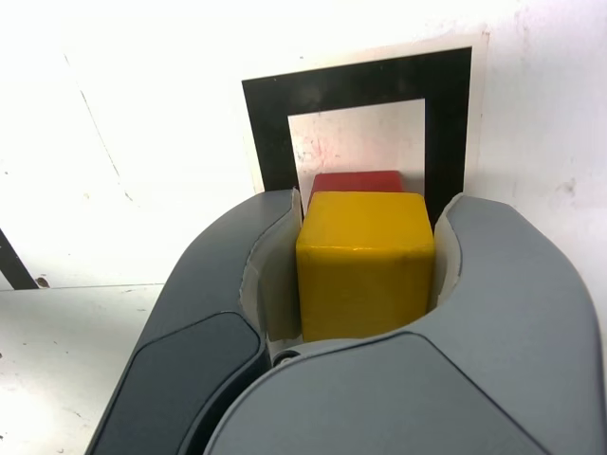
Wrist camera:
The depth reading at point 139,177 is 19.6 centimeters.
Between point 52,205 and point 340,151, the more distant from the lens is point 52,205.
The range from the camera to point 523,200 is 17.8 centimeters.
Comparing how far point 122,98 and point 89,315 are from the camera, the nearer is point 122,98.
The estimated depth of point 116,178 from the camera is 19.7 centimeters.
